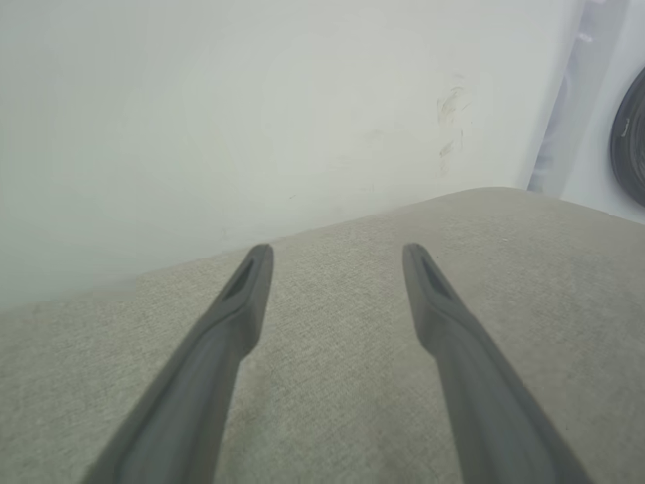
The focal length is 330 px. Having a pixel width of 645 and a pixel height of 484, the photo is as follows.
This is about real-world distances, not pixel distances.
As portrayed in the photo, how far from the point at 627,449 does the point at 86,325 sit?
281mm

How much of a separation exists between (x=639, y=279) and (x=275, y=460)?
321 mm

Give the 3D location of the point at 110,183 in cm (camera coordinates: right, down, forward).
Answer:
(-22.2, -6.2, 35.8)

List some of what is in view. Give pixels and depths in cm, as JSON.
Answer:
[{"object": "wall", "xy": [189, 101], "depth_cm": 36.9}]

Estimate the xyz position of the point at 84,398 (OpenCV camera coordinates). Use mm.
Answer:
(-106, 70, 154)

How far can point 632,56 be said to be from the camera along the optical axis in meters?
0.552

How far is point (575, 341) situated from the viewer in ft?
0.615

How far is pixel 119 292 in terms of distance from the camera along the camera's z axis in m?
0.235

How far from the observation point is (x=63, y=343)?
0.187 metres

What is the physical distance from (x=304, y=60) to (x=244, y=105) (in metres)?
0.099

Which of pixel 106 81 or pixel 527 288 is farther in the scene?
pixel 106 81

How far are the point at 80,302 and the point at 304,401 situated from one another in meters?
0.169

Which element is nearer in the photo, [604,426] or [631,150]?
[604,426]

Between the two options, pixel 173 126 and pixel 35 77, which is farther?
pixel 173 126

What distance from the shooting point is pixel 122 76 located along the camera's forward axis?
0.326m

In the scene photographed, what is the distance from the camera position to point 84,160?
337 mm

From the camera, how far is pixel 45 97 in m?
0.300

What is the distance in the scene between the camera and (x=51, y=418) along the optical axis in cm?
14.5
